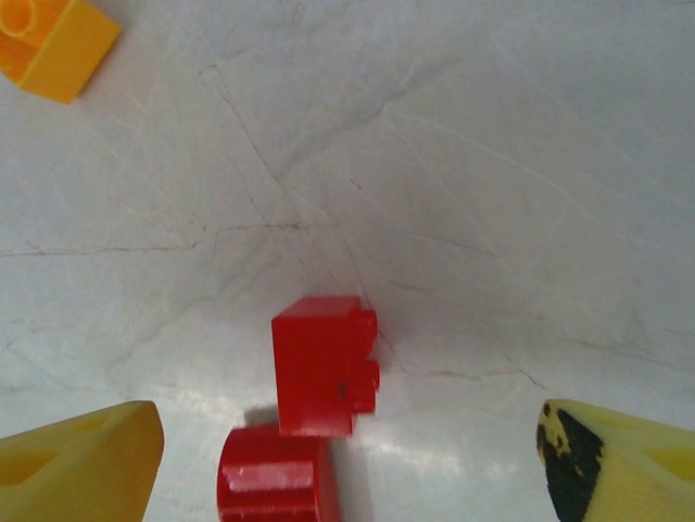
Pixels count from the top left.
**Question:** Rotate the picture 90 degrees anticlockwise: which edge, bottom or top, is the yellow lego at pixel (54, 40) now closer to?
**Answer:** Bottom

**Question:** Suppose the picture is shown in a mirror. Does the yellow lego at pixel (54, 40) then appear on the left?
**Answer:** No

